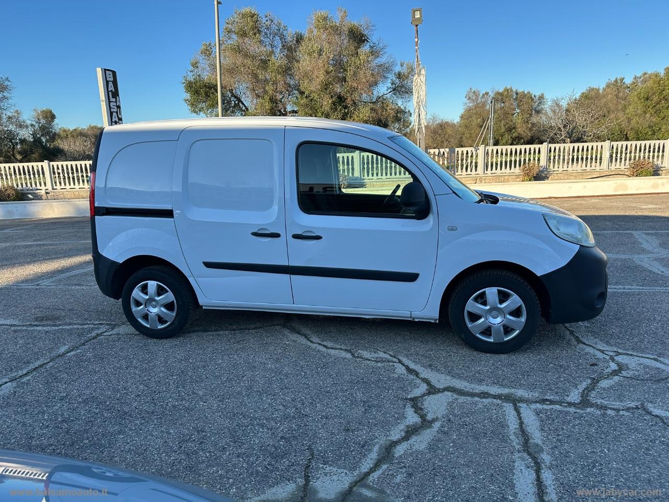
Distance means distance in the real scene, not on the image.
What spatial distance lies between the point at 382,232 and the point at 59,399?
2625mm

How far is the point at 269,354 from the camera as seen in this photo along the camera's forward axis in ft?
12.5

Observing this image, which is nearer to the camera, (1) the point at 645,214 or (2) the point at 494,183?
(1) the point at 645,214

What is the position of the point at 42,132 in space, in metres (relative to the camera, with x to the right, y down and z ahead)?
(-26.17, -10.59, 40.44)

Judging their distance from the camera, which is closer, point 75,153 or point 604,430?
point 604,430

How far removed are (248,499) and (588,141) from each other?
121 ft

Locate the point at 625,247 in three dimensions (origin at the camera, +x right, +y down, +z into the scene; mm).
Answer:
(4795, -65, 7449)

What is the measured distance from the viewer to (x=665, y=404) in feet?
9.34

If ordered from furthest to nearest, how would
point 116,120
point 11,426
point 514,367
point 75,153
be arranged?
point 75,153, point 116,120, point 514,367, point 11,426

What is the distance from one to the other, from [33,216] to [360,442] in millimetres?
17608

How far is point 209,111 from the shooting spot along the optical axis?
2891cm

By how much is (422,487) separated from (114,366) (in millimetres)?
2646

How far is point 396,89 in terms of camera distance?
26688 millimetres

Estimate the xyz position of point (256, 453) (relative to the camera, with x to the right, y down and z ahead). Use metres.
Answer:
(-0.43, 1.13, 2.52)

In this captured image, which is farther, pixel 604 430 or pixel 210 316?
pixel 210 316

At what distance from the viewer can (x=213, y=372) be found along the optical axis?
351cm

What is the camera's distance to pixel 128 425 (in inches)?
111

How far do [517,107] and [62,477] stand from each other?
1973 inches

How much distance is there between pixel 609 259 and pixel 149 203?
20.9 feet

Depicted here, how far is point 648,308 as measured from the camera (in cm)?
458

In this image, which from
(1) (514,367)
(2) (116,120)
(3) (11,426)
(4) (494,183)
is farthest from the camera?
(4) (494,183)

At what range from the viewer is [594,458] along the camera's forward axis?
2.38m

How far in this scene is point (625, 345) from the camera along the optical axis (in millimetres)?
3746
